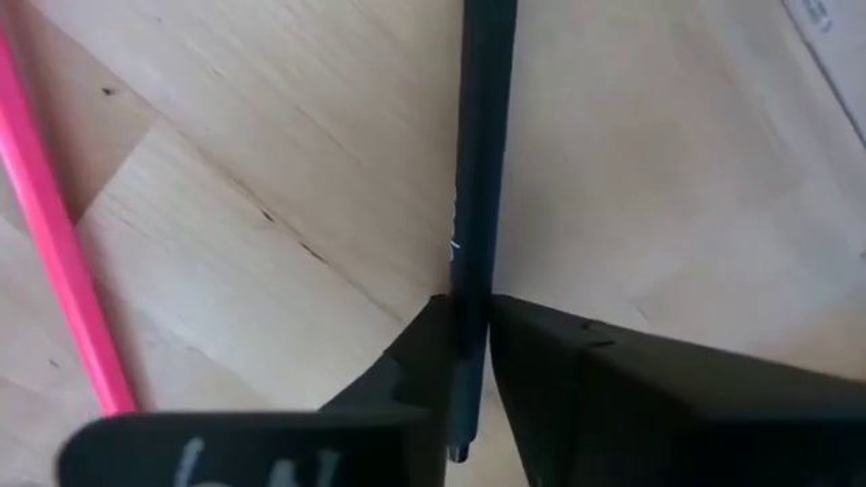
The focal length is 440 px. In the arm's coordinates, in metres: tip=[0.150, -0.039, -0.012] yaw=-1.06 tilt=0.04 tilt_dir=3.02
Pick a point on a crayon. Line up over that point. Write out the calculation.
Crayon: at (54, 230)
Where the gripper would land: (475, 315)
Gap right in the image: about -0.096 m
Gap up in the image: about 0.024 m
Image right, in the arm's axes = (cos(yaw), sin(yaw)) = (cos(-1.06), sin(-1.06)) = (0.489, -0.872)
Image up, in the arm's axes = (-sin(yaw), cos(yaw)) = (0.872, 0.489)
Move = gap right * image right + gap up * image up = -0.096 * (0.489, -0.872) + 0.024 * (0.872, 0.489) = (-0.026, 0.095) m
Target = tip + move = (0.150, -0.039) + (-0.026, 0.095) = (0.124, 0.056) m
Length of the move = sqrt((-0.026)^2 + 0.095^2) = 0.098 m
Lined up before the move (within 0.02 m)? 0.098 >= 0.02, so no
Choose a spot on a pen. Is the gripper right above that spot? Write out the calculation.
Pen: at (481, 163)
Where the gripper would land: (475, 315)
Gap right in the image: about 0.000 m
Gap up in the image: about 0.039 m
Image right, in the arm's axes = (cos(yaw), sin(yaw)) = (cos(-1.06), sin(-1.06)) = (0.489, -0.872)
Image up, in the arm's axes = (-sin(yaw), cos(yaw)) = (0.872, 0.489)
Move = gap right * image right + gap up * image up = 0.000 * (0.489, -0.872) + 0.039 * (0.872, 0.489) = (0.034, 0.019) m
Target = tip + move = (0.150, -0.039) + (0.034, 0.019) = (0.184, -0.020) m
Length of the move = sqrt(0.034^2 + 0.019^2) = 0.039 m
Lined up (within 0.02 m)? 0.039 >= 0.02, so no
